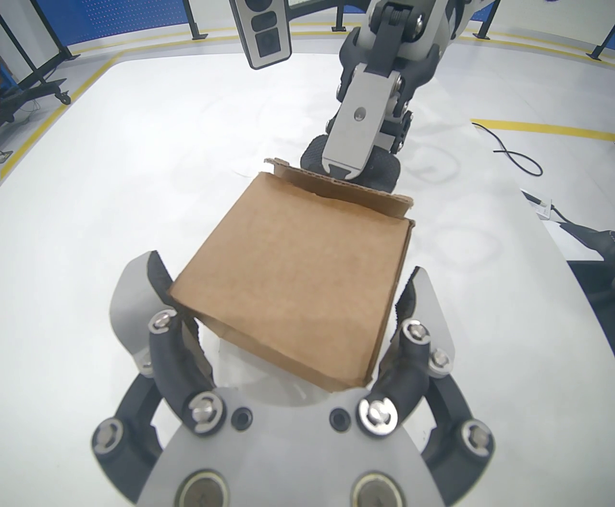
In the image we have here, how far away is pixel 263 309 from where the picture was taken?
3.37 inches

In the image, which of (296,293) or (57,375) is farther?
(57,375)

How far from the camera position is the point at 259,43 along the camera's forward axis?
0.157 metres

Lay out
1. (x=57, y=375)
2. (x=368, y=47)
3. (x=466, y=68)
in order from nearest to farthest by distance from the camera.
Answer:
(x=368, y=47) → (x=57, y=375) → (x=466, y=68)

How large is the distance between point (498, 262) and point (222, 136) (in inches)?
12.53

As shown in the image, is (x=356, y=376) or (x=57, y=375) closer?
(x=356, y=376)

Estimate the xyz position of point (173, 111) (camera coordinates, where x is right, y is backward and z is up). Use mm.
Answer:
(-168, -311, 206)

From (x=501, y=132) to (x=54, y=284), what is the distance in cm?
194.7

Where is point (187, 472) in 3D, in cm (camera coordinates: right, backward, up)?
(-2.3, -4.7, -4.7)

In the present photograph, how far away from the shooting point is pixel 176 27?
6.970 ft

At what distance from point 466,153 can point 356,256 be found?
0.276 metres

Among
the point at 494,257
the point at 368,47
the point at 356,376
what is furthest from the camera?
the point at 494,257

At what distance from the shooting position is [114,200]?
225 mm

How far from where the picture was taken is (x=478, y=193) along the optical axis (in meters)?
0.232

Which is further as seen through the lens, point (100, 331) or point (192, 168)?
point (192, 168)

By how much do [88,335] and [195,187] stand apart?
158 mm

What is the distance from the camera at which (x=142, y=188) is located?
0.768 feet

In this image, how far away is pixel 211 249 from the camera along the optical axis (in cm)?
9.9

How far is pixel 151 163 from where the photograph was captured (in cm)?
25.4

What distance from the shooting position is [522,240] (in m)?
0.202

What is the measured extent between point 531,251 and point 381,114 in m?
0.207

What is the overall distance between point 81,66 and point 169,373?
355.0 cm

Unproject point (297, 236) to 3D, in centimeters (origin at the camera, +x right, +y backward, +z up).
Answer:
(0.2, -10.2, 0.9)
